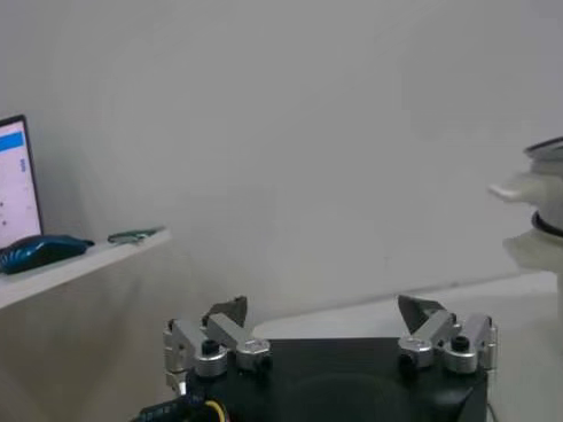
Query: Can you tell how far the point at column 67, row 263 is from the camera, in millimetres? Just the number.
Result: 461
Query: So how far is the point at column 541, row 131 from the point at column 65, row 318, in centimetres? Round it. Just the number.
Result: 98
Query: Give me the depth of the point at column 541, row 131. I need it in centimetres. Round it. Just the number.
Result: 57
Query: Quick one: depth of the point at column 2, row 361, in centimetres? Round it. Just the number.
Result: 89
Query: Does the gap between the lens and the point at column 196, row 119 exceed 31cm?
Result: Yep
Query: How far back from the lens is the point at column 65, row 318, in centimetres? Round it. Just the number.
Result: 83
